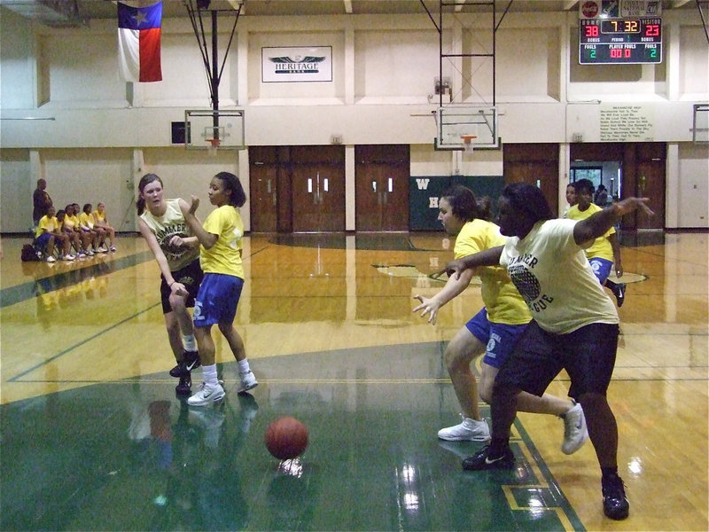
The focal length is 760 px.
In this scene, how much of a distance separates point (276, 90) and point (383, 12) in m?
4.31

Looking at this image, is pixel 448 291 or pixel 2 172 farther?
pixel 2 172

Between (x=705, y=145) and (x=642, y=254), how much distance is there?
9501 millimetres

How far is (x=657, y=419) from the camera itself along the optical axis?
16.9 ft

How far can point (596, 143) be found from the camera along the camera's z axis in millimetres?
25141

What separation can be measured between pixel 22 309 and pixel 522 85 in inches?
743

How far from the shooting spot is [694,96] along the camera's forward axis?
24656 mm

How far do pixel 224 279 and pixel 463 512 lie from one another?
2.67m

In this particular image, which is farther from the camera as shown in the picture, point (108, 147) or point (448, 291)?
point (108, 147)

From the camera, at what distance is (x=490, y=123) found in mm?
22797

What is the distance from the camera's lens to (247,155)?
25.2m

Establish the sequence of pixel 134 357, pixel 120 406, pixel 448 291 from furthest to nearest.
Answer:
pixel 134 357, pixel 120 406, pixel 448 291

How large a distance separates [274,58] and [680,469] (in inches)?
899

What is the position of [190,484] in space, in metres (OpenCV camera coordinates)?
(-0.87, 1.16, 4.03)

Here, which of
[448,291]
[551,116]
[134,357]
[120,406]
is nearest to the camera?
[448,291]

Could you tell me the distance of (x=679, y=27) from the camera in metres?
24.4

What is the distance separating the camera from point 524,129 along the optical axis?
80.8 feet

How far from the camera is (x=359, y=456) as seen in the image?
4496 mm

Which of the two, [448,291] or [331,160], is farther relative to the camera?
[331,160]

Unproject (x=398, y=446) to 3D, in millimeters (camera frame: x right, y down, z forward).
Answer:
(271, 1112, 4676)

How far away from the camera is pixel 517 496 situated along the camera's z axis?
3844 mm

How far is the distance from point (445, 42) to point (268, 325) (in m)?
18.2

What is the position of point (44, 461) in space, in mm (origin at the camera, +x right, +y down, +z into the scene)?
(-1806, 1140, 4422)
